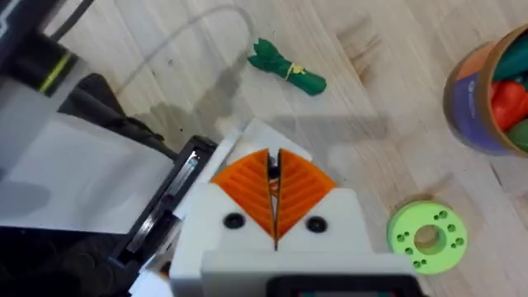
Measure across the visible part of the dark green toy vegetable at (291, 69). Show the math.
Physical size ≈ 9.7 cm
Endpoints: (253, 49), (325, 88)
Size in pixels = √((325 - 253)² + (88 - 49)²) = 82 px
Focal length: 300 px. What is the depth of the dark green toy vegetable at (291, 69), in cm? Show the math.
Distance = focal length × physical size / size in pixels = 300 × 9.7 / 82 = 35.5 cm
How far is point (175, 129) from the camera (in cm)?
39.6
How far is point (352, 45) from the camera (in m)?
0.375
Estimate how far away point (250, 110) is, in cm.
38.8
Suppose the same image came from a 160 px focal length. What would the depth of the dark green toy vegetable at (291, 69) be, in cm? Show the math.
Distance = focal length × physical size / size in pixels = 160 × 9.7 / 82 = 18.9 cm
